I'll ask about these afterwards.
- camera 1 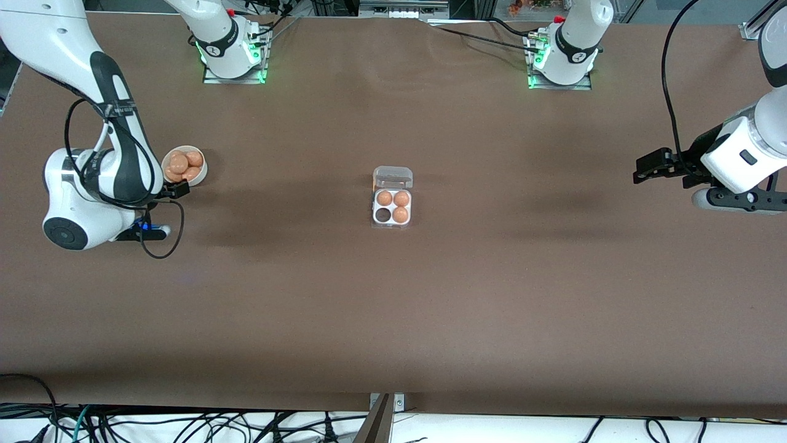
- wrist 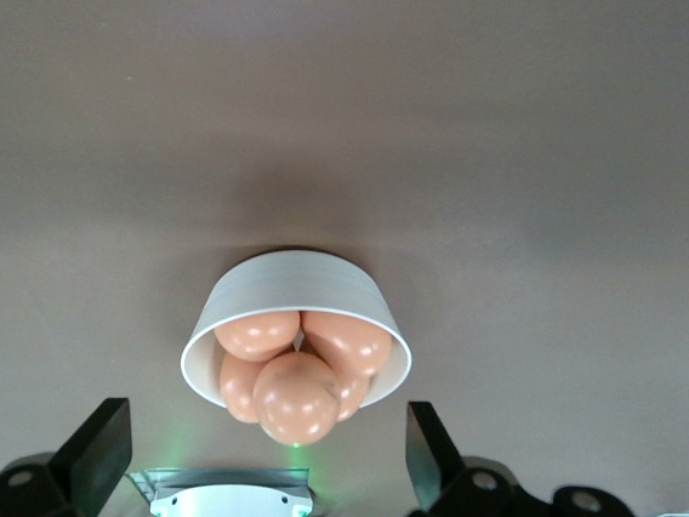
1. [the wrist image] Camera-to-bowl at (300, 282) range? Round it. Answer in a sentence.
The photo places the bowl at (300, 282) at a depth of 21 cm.
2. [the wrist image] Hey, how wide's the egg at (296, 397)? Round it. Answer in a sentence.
From the image, the width of the egg at (296, 397) is estimated at 4 cm.
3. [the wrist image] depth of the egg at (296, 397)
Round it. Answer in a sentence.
The distance between the camera and the egg at (296, 397) comes out to 21 cm.
